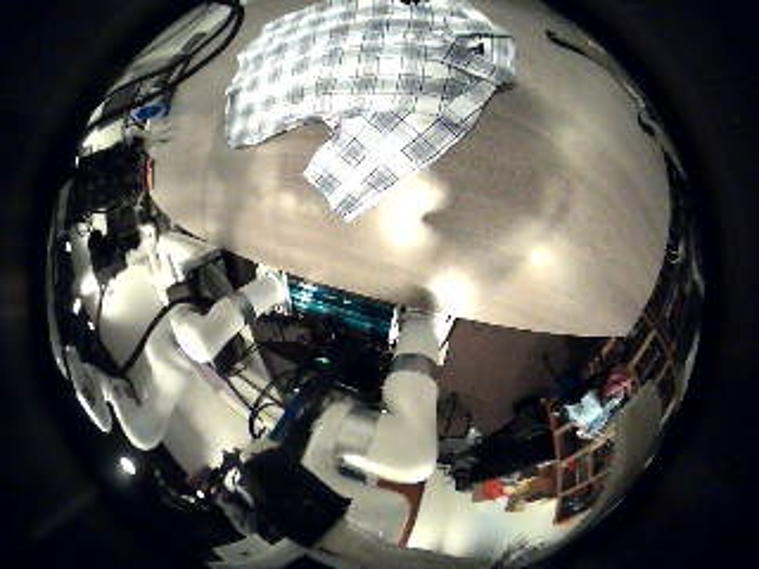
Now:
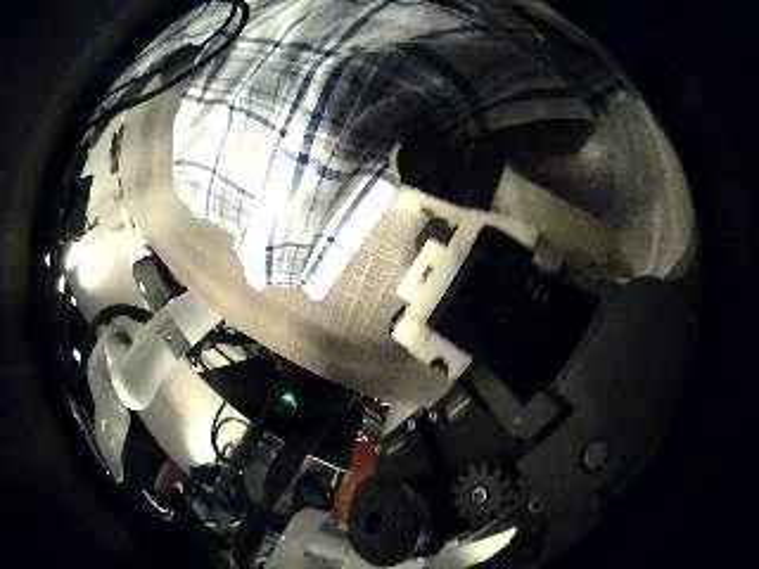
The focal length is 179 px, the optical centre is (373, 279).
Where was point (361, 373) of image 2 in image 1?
[376, 276]
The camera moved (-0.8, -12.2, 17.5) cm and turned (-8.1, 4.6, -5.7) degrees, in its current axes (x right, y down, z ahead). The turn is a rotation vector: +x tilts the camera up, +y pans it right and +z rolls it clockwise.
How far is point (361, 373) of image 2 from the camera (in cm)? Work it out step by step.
In image 1: (376, 276)
Lens distortion: small
Without the rotation = (376, 276) rotated by (8.1, -4.6, 5.7) degrees = (363, 250)
Parallax in y = 250 - 373 = -123 px
Pixels from centre = 250 - 279 = -29 px
Depth = (focal length * move down - pixels from centre * move ahead) / parallax = (179 * (-12.2) - (-29) * 17.5) / (-123) = (-2183.8 - (-507.5)) / (-123) = -1676.3 / (-123) = 13.6 cm
